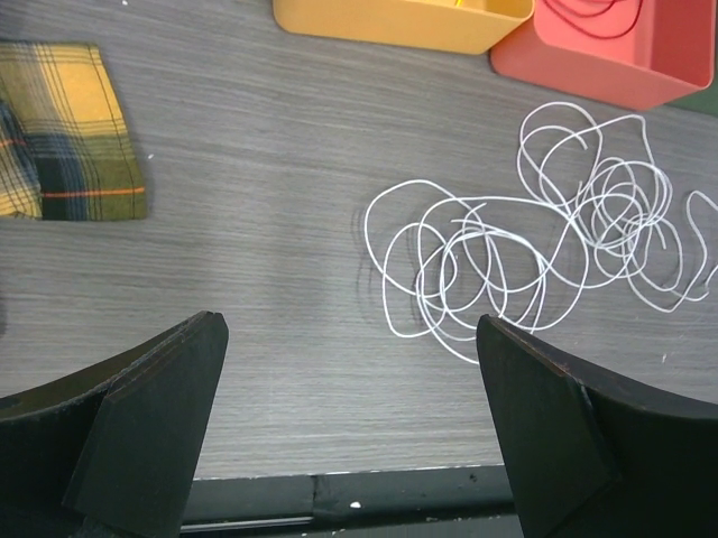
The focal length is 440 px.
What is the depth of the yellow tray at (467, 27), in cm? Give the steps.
True span ≈ 17.0 cm
Opposite edges: (282, 26), (516, 26)
Span in the image = 516 − 282 = 234 px
Depth = focal length × true span ÷ span in the image = 440 × 17.0 ÷ 234 = 32.0 cm
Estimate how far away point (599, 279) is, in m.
0.403
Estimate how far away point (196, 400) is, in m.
0.122
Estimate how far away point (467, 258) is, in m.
0.362
